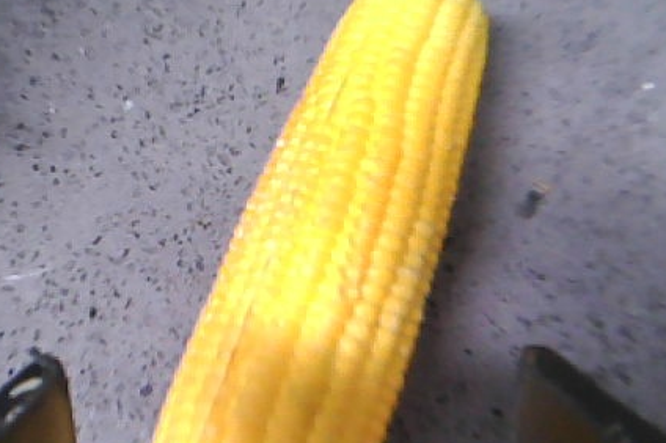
In the left-right direction, the cob is displaced from the claw by 0.9 cm right.
The gripper's remaining advance to be level with the cob is 5.3 cm.
